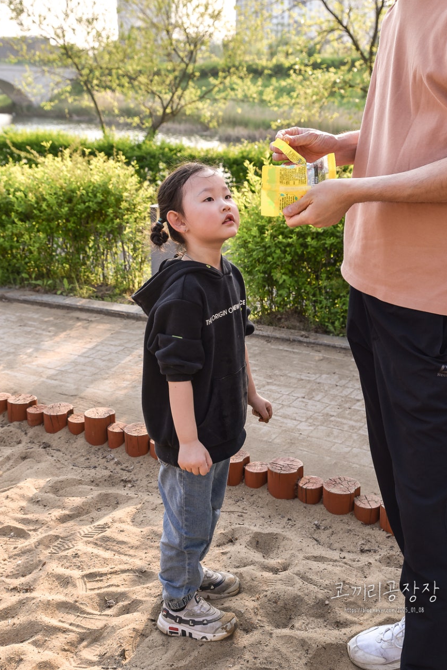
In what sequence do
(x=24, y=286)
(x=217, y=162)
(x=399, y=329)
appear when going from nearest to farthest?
1. (x=399, y=329)
2. (x=217, y=162)
3. (x=24, y=286)

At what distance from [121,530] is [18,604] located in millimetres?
597

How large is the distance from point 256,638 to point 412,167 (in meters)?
1.70

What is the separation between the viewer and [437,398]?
1.74 metres

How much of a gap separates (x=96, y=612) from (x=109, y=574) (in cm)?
22

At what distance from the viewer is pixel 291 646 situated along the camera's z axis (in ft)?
7.53

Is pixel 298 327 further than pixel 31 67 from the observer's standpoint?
No

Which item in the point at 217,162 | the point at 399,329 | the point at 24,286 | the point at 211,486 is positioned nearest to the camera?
the point at 399,329

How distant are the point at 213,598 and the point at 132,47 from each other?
59.5 ft

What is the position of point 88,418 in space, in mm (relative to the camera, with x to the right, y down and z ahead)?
(-799, 494, 3868)

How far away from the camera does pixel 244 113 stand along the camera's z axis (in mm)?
26347

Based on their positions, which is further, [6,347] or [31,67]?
[31,67]

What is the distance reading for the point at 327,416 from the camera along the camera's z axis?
4.22 meters

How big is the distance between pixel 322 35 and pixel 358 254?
1235 cm

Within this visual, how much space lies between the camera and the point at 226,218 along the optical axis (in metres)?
2.16

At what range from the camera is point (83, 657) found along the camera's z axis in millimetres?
2302

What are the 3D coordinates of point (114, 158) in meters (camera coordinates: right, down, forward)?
(-1.71, -2.76, 10.24)

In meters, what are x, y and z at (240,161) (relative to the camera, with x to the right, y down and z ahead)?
(0.26, -2.74, 10.35)

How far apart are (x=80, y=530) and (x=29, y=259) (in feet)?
16.6

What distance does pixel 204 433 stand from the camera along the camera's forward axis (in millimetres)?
2217

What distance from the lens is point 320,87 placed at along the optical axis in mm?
12654

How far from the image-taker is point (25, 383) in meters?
4.81

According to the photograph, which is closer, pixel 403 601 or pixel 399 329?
pixel 399 329
